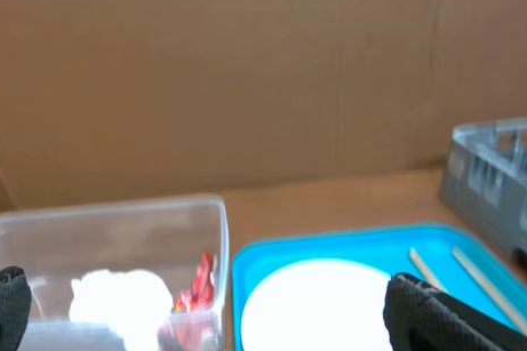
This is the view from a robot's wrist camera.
Prompt: If you want to line up with the white plate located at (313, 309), is it a left or a right move?
Response: Right

Prompt: Say the depth of the white plate. Measure in centimetres.
Response: 40.6 cm

